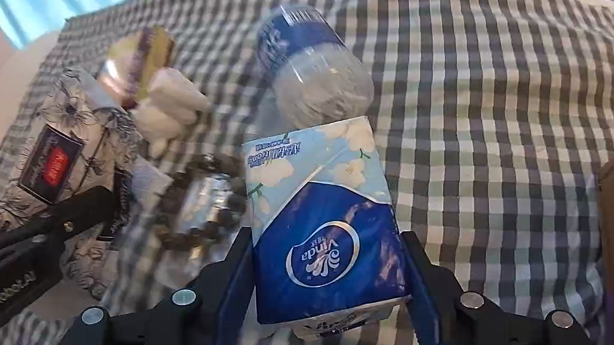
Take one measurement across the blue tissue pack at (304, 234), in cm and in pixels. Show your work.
Physical size: about 4.7 cm
Edge pixels: (254, 245), (393, 215)
Size in pixels = sqrt((393 - 254)^2 + (245 - 215)^2) = 142 px
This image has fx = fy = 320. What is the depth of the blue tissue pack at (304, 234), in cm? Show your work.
Depth = focal length * physical size / size in pixels = 320 * 4.7 / 142 = 10.6 cm
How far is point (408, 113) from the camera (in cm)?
22.0
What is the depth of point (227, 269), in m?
0.087
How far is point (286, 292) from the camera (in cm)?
9.3
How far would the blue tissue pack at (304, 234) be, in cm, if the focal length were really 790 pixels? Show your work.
Depth = focal length * physical size / size in pixels = 790 * 4.7 / 142 = 26.1 cm
